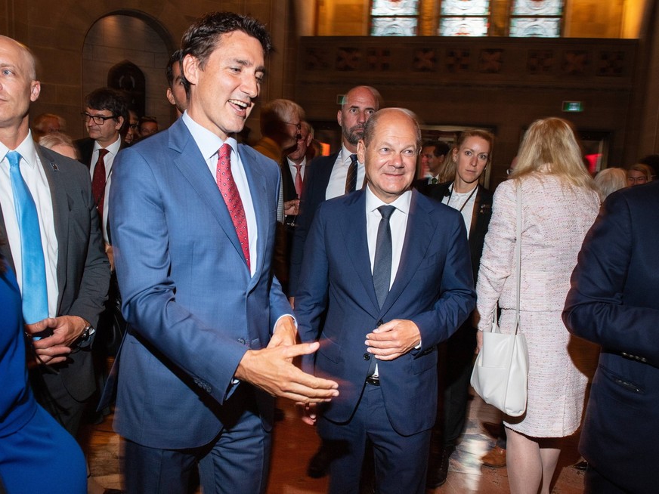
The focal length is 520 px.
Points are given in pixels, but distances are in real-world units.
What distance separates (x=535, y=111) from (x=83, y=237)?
10684 millimetres

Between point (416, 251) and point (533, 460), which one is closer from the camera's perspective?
point (416, 251)

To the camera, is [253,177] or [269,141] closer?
[253,177]

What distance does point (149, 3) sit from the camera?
28.9 ft

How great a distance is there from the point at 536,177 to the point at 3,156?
2.33 meters

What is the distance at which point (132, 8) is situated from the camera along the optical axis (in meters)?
8.67

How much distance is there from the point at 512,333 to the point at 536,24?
1122cm

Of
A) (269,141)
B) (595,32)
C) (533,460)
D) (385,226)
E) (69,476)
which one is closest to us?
(69,476)

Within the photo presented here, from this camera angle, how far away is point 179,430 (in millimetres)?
1545

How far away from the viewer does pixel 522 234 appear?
100 inches

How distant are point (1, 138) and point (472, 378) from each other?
7.31 feet

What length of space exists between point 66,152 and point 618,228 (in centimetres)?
305

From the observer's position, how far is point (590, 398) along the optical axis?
177 centimetres

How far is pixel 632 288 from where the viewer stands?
1.60 m

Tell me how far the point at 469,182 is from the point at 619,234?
2.09m

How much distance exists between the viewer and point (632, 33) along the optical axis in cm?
1091

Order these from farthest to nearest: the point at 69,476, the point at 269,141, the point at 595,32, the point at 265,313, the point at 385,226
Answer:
1. the point at 595,32
2. the point at 269,141
3. the point at 385,226
4. the point at 265,313
5. the point at 69,476

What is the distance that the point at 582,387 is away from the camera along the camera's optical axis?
2.61 m

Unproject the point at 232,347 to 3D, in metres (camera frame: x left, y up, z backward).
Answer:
(0.25, -0.26, -1.35)

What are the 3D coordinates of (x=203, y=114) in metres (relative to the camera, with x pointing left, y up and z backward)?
(0.40, 0.42, -1.63)

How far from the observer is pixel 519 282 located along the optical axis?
2516 mm

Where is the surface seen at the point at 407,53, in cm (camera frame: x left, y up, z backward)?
(-172, 427, -1135)
